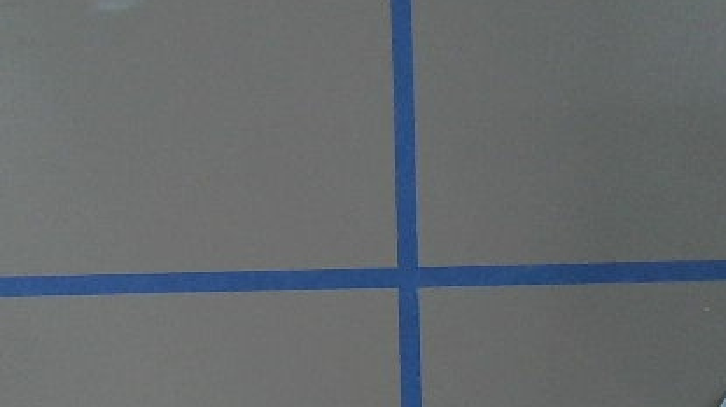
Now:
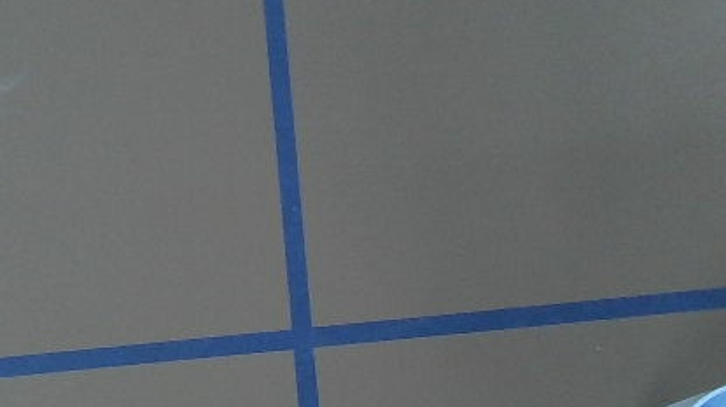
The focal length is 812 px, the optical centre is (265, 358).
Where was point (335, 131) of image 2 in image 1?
[455, 70]
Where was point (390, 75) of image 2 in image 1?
[516, 18]
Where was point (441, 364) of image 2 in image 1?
[547, 312]
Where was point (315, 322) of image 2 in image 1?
[422, 262]
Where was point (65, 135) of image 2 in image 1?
[182, 56]
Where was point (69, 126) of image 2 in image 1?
[186, 47]
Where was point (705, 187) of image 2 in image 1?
out of view
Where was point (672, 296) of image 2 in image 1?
out of view
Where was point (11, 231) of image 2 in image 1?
[121, 149]
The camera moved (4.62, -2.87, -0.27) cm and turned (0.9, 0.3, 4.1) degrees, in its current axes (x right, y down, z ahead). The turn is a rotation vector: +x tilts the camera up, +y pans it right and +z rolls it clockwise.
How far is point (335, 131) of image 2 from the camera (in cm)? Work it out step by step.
In image 1: (455, 70)
Lens distortion: small
With the camera's turn undone = (455, 70) rotated by (-0.9, -0.3, -4.1) degrees = (429, 72)
Disparity in x = 429 - 335 = 94 px
Pixels from centre = 429 - 265 = 164 px
Depth = (focal length * move right - pixels from centre * move ahead) / disparity = (812 * 4.62 - 164 * (-0.27)) / 94 = (3751.44 - (-44.28)) / 94 = 3795.72 / 94 = 40.4 cm
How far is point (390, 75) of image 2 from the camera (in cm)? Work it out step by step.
In image 1: (516, 18)
Lens distortion: small
With the camera's turn undone = (516, 18) rotated by (-0.9, -0.3, -4.1) degrees = (485, 17)
Disparity in x = 485 - 390 = 95 px
Pixels from centre = 485 - 265 = 220 px
Depth = (focal length * move right - pixels from centre * move ahead) / disparity = (812 * 4.62 - 220 * (-0.27)) / 95 = (3751.44 - (-59.4)) / 95 = 3810.84 / 95 = 40.1 cm
